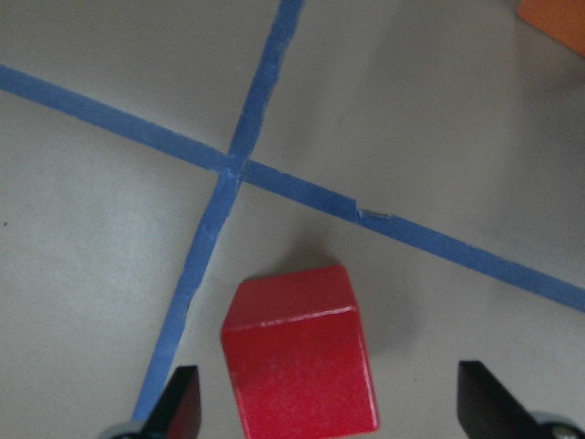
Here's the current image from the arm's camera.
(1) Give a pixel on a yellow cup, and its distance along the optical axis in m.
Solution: Not in the image.
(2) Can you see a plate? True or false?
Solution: False.
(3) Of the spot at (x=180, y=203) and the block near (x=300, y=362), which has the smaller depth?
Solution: block near (x=300, y=362)
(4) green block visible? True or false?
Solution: False.
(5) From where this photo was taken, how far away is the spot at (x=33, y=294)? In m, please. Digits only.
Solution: 0.195
